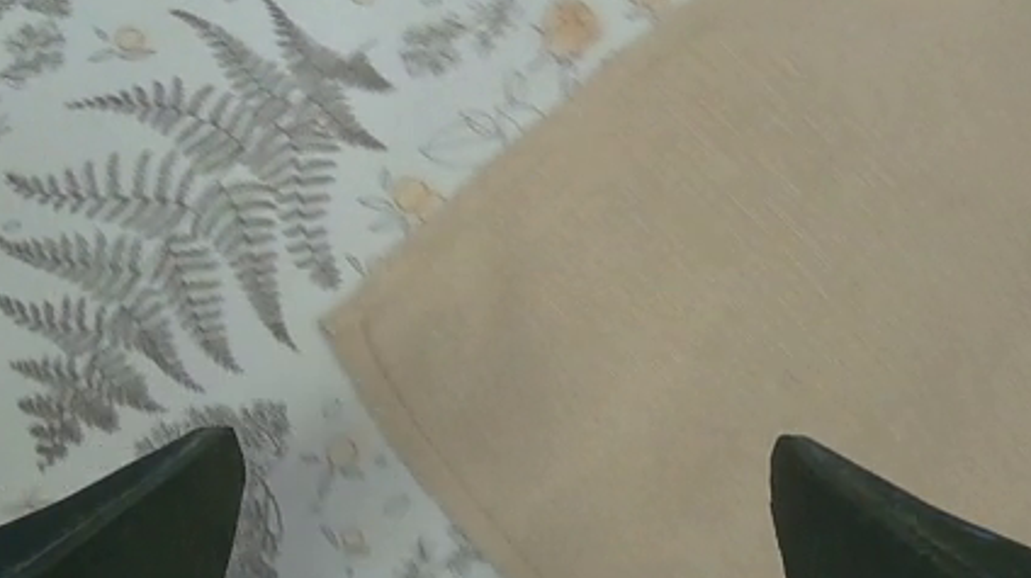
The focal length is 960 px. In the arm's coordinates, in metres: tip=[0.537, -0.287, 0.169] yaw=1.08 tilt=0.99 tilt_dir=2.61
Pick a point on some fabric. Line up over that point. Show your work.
Fabric: at (937, 202)
Where the gripper would land: (479, 452)
Gap right in the image ≈ 0.144 m
Gap up in the image ≈ 0.079 m
Image right, in the arm's axes = (cos(yaw), sin(yaw)) = (cos(1.08), sin(1.08)) = (0.471, 0.882)
Image up, in the arm's axes = (-sin(yaw), cos(yaw)) = (-0.882, 0.471)
Move = gap right × image right + gap up × image up = 0.144 × (0.471, 0.882) + 0.079 × (-0.882, 0.471) = (-0.002, 0.164) m
Goal = tip + move = (0.537, -0.287) + (-0.002, 0.164) = (0.535, -0.123) m
Length of the move = √((-0.002)² + 0.164²) = 0.164 m
Lined up already (within 0.02 m)? 0.164 ≥ 0.02, so no
